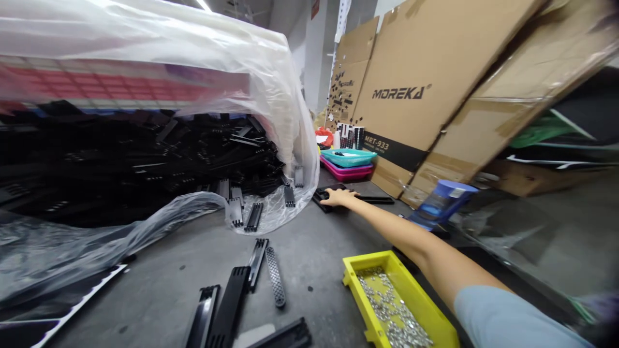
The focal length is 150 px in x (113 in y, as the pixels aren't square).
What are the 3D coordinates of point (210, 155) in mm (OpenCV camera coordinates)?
(-401, -113, 658)

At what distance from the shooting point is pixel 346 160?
0.664 m

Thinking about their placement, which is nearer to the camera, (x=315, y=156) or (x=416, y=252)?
(x=416, y=252)

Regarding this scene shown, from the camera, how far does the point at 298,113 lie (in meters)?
0.540

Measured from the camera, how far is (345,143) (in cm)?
95.8

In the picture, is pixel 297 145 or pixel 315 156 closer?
pixel 315 156

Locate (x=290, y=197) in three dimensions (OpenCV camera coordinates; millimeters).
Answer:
(-53, 115, 601)

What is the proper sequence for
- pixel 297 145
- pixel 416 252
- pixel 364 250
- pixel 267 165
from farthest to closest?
pixel 297 145, pixel 267 165, pixel 364 250, pixel 416 252

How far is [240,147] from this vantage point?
65.8 cm

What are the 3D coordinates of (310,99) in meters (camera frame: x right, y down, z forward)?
(0.078, -1.221, 1.873)

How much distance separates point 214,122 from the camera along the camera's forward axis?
2.410ft

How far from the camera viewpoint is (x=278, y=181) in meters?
0.684

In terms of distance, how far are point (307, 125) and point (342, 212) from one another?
415mm

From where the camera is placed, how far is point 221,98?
1.906 feet

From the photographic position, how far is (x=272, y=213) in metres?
0.524

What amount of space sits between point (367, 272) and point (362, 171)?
0.502 meters

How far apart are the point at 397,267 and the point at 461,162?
14.74 inches

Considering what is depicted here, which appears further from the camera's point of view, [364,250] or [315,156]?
[315,156]

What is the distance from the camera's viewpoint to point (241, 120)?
0.787 m

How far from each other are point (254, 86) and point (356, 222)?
0.668 metres

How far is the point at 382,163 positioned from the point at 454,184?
0.308 meters

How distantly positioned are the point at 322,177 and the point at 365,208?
1.330 ft

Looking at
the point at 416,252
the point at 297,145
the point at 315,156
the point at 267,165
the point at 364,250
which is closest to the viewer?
the point at 416,252
